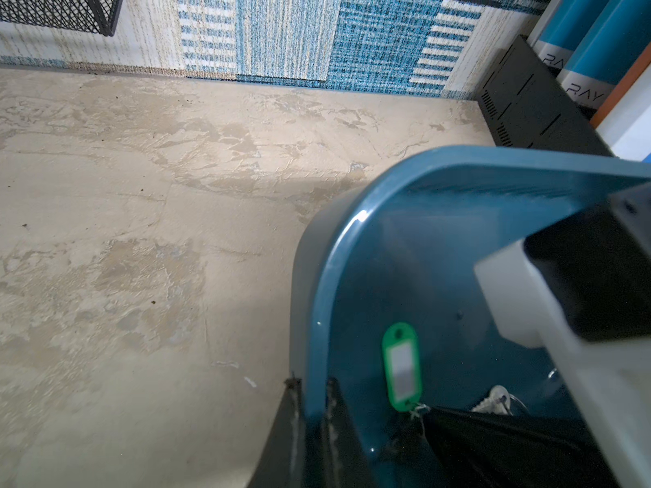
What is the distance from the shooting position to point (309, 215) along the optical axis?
253mm

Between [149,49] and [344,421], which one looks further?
[149,49]

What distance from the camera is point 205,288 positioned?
199 millimetres

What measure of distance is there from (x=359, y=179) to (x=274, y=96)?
0.514 ft

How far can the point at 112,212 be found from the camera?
214 mm

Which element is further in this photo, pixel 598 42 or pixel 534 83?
pixel 534 83

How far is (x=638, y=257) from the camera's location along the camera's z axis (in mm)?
65

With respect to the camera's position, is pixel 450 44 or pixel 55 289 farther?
pixel 450 44

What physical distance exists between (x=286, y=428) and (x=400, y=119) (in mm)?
377

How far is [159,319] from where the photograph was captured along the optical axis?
18.2cm

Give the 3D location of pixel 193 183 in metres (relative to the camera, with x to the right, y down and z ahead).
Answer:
(-0.122, -0.052, 0.245)

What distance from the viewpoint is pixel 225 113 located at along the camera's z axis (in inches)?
12.00

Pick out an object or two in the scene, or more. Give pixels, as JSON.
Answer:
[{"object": "green-tagged key", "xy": [401, 367]}]

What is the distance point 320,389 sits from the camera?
0.07 metres

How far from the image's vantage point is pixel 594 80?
0.977 feet

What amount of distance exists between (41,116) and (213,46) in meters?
0.19

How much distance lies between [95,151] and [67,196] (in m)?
0.05

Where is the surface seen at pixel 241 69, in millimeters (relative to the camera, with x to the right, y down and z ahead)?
(-111, -216, 351)
